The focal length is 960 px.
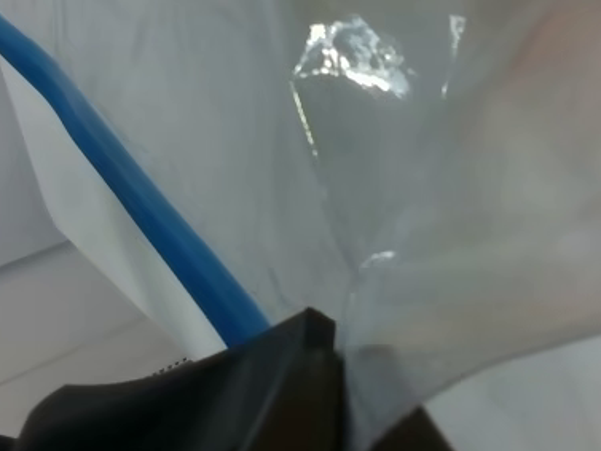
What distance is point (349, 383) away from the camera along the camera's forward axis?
0.345 ft

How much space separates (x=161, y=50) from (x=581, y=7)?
8.64 inches

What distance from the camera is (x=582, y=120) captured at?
0.678ft

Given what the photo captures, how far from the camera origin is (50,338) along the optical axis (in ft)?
3.914

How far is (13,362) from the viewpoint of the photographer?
1.189 metres

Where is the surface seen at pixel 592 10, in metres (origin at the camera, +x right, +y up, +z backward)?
(0.059, 0.043, -0.192)

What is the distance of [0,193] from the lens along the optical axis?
33.30 inches

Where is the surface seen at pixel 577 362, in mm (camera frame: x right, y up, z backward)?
(69, -34, -241)

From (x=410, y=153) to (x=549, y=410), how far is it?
78 mm

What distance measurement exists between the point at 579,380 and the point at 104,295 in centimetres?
100.1

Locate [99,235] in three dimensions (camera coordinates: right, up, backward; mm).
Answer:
(-132, -6, -636)

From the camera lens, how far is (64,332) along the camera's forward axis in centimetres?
119.8

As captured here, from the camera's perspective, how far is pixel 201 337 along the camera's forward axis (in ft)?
1.646

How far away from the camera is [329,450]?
93mm

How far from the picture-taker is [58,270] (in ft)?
3.706
